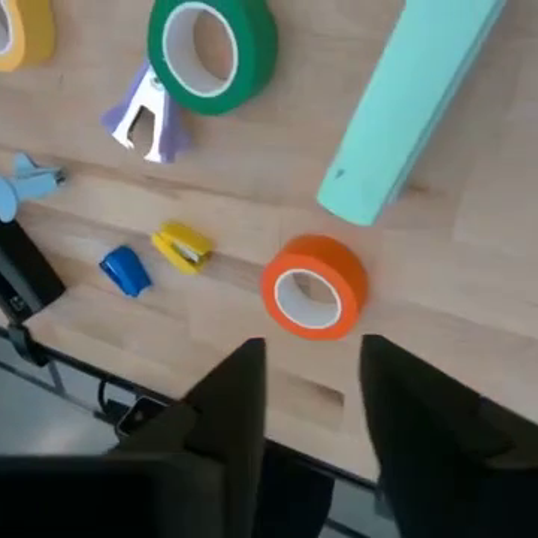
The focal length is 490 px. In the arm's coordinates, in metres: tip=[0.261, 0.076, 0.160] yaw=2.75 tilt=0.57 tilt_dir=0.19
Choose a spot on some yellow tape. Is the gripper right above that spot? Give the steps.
Yellow tape: at (12, 29)
Spot straight below the gripper: (456, 122)
Error right in the picture ≈ -0.252 m
Error up in the picture ≈ 0.021 m
Picture right, in the arm's axes = (cos(yaw), sin(yaw)) = (cos(2.75), sin(2.75)) = (-0.924, 0.382)
Picture up, in the arm's axes = (-sin(yaw), cos(yaw)) = (-0.382, -0.924)
Move = error right * picture right + error up * picture up = -0.252 * (-0.924, 0.382) + 0.021 * (-0.382, -0.924) = (0.225, -0.116) m
Goal = tip + move = (0.261, 0.076) + (0.225, -0.116) = (0.486, -0.040) m
Distance to move = sqrt(0.225^2 + (-0.116)^2) = 0.253 m
Lined up (within 0.02 m)? 0.253 >= 0.02, so no
